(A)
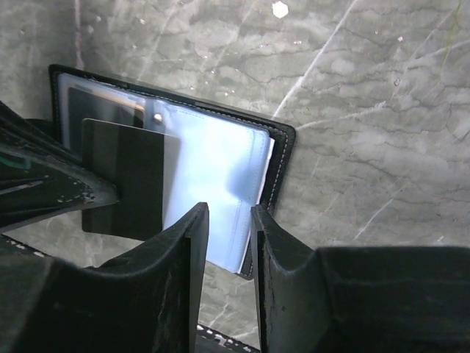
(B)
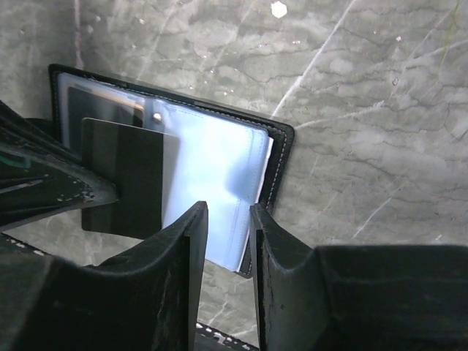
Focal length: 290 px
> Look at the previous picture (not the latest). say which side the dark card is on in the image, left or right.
left
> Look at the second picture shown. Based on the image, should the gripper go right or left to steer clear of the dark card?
right
